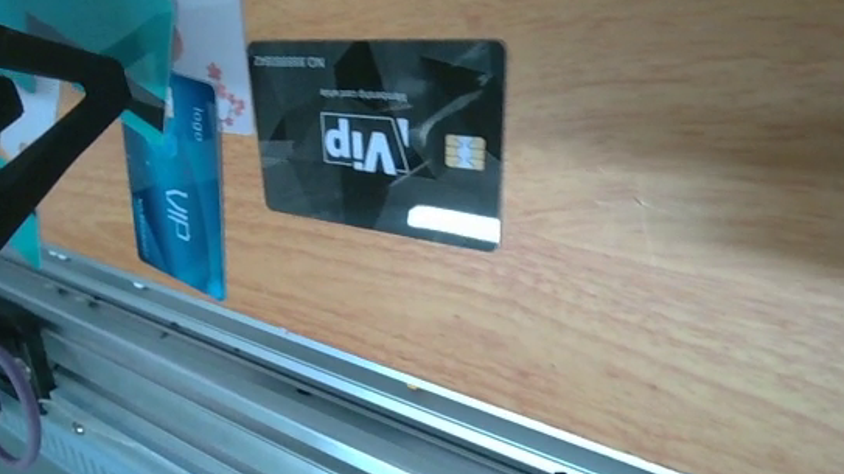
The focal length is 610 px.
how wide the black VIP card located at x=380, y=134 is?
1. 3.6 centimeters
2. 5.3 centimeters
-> 2
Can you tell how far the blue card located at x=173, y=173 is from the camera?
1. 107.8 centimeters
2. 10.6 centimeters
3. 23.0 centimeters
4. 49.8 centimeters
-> 3
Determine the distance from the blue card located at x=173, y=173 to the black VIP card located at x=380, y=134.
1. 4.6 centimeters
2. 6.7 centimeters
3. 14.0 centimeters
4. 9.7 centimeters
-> 4
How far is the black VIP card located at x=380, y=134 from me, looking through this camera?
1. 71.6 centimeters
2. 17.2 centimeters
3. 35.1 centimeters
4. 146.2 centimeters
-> 2
